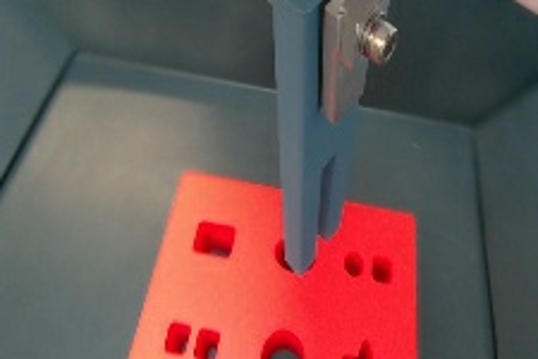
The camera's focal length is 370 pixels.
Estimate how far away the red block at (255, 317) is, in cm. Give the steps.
True size ≈ 22.5 cm
Endpoints: (142, 317), (414, 317)
Apparent size = 414 - 142 = 272 px
Distance from the camera = focal length * true size / apparent size = 370 * 22.5 / 272 = 30.6 cm
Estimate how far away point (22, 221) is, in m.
0.390
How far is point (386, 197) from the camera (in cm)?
41.7
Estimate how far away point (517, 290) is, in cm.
34.7
